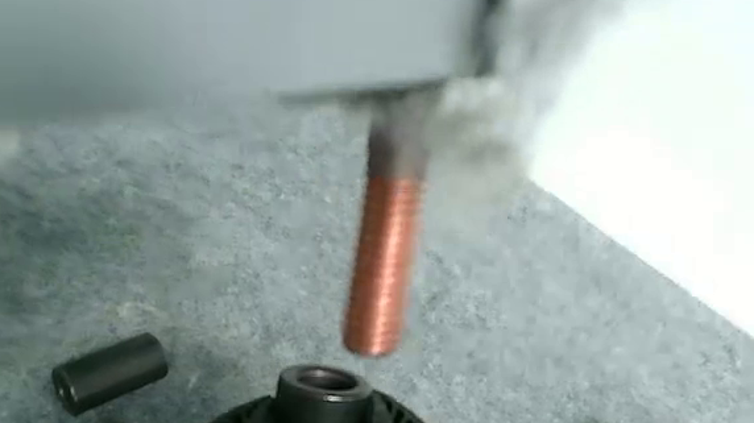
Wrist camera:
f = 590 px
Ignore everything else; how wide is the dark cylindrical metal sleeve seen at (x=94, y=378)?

I'd say 1.6 cm.

